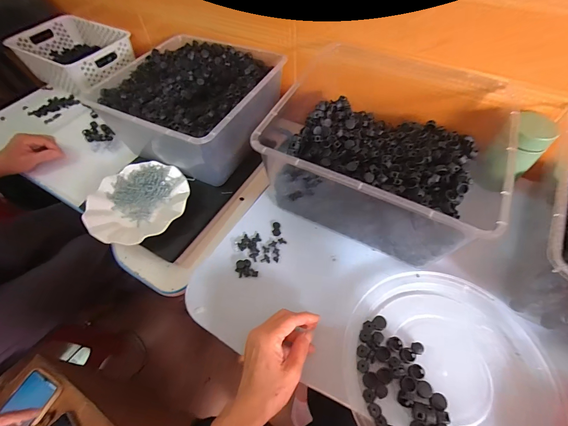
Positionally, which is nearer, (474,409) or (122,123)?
(474,409)

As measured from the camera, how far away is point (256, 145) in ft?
1.170

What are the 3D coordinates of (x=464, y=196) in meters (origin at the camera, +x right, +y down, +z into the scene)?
(0.261, -0.025, 0.420)

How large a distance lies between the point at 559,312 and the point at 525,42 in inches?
13.66

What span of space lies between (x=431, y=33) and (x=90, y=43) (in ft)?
3.276

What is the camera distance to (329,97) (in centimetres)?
57.9

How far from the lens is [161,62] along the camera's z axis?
62.5 centimetres

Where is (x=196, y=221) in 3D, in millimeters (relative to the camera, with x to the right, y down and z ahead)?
(-158, 16, 527)

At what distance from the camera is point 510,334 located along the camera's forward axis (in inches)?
14.36

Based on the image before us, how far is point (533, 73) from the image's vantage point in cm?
40.7

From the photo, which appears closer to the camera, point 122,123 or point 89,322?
point 122,123

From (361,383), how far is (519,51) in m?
0.481

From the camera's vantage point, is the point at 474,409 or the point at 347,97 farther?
the point at 347,97

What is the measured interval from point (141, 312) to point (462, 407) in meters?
0.961

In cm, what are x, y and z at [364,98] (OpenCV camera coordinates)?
(15.5, -22.0, 55.9)

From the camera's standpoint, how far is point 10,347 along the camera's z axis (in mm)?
592

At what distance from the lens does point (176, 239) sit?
505 mm

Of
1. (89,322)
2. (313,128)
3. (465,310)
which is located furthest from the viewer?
(89,322)

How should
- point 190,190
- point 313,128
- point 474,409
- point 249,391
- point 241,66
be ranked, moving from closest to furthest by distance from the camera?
1. point 249,391
2. point 474,409
3. point 313,128
4. point 190,190
5. point 241,66

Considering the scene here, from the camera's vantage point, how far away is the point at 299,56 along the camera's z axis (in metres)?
0.583

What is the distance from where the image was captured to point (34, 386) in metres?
0.563

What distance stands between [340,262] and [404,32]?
1.213 ft

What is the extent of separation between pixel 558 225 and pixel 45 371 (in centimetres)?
86.7
